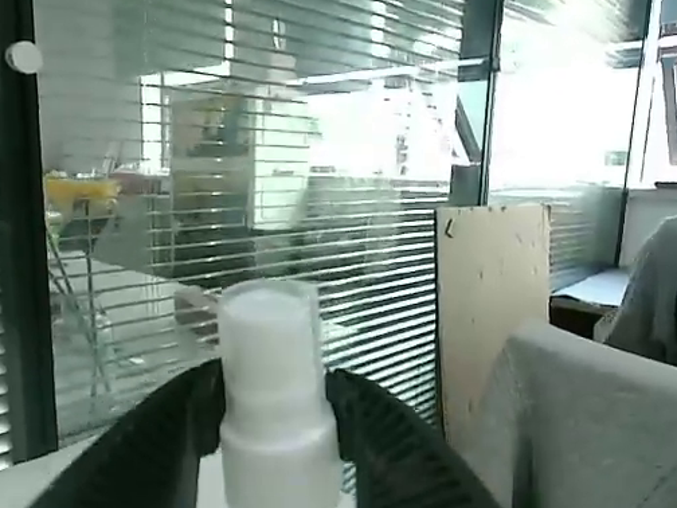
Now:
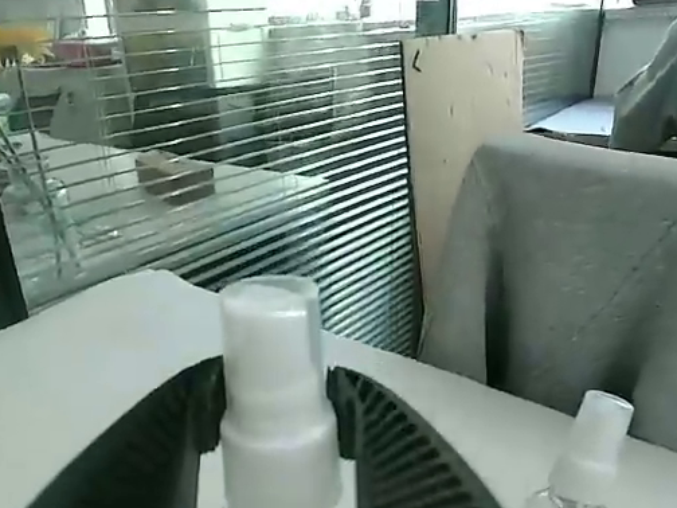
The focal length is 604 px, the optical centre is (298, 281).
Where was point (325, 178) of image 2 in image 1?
[354, 319]
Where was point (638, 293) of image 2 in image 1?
[668, 504]
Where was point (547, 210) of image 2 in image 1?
[577, 407]
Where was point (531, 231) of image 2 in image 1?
[561, 425]
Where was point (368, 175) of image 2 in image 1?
[396, 321]
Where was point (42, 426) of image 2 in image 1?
out of view
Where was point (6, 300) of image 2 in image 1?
[38, 429]
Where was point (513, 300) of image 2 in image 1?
[542, 489]
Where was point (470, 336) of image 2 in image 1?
out of view
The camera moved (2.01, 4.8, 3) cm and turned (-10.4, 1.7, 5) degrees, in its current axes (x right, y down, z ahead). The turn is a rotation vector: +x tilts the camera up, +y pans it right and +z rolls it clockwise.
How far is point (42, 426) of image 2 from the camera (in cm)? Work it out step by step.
In image 1: out of view, so can't triangulate
Depth ~ 50.9 cm
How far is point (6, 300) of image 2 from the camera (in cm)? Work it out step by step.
In image 1: (38, 429)
Lens distortion: small
Corrected for the turn = (38, 429) rotated by (10.4, -1.7, -5) degrees = (34, 340)
Parallax in y = 340 - 300 = 40 px
Pixels from centre = 340 - 281 = 59 px
Depth = (focal length * move down - pixels from centre * move ahead) / parallax = (604 * 4.8 - 59 * 3) / 40 = (2899.2 - 177) / 40 = 2722.2 / 40 = 68.1 cm
